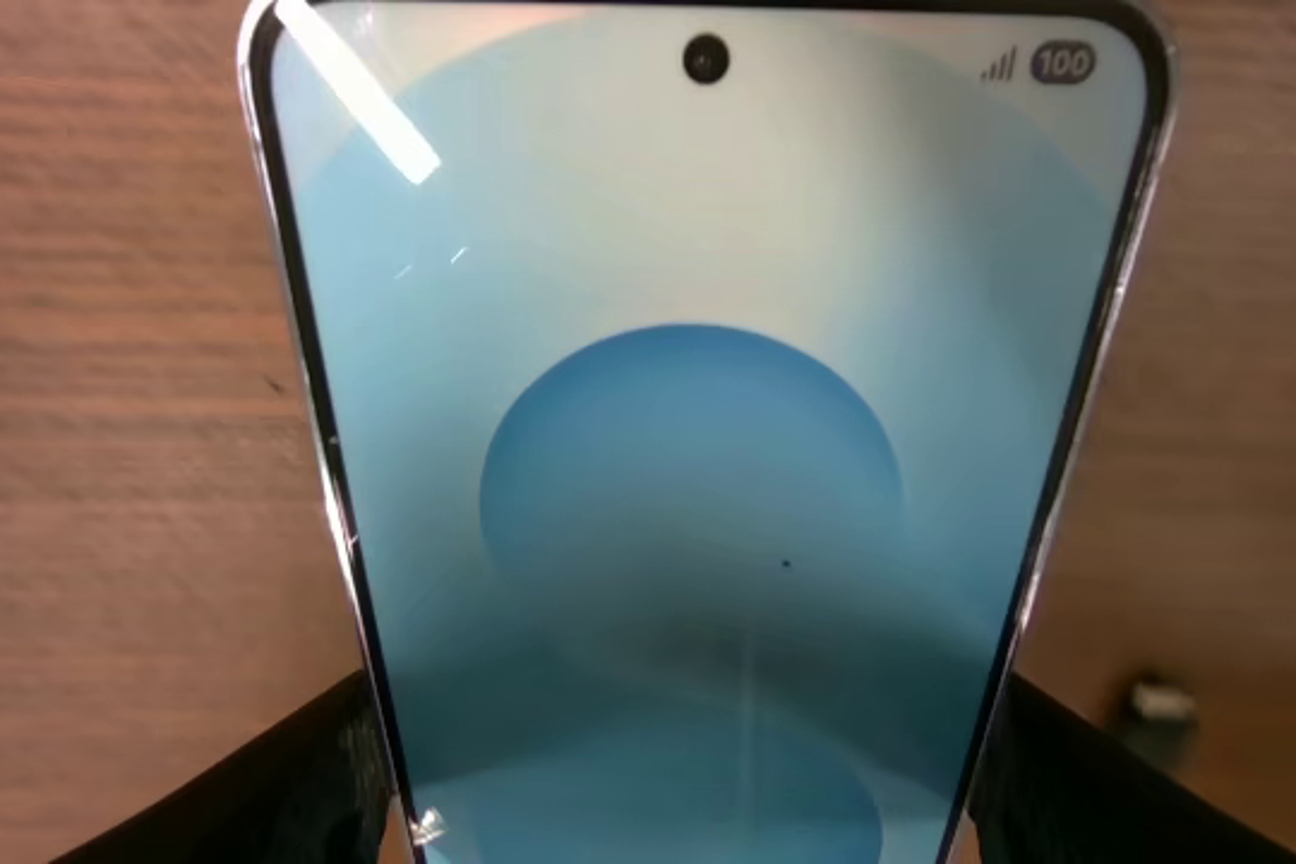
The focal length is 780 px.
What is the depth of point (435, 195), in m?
0.064
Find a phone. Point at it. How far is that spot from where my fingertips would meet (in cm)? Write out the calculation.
Where the fingertips would meet: pixel (675, 709), depth ~ 9.5 cm
Phone: pixel (706, 243), depth ~ 6.6 cm
Ahead = object depth - fingertip depth = 6.6 - 9.5 = -2.9 cm
Right of the fingertips ~ 0.3 cm
Down from the fingertips ~ -5.0 cm
Distance = sqrt(ahead**2 + right**2 + down**2) = sqrt((-2.9)**2 + 0.3**2 + (-5.0)**2) = 5.8 cm
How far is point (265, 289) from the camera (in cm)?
9.6
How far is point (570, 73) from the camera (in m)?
0.061
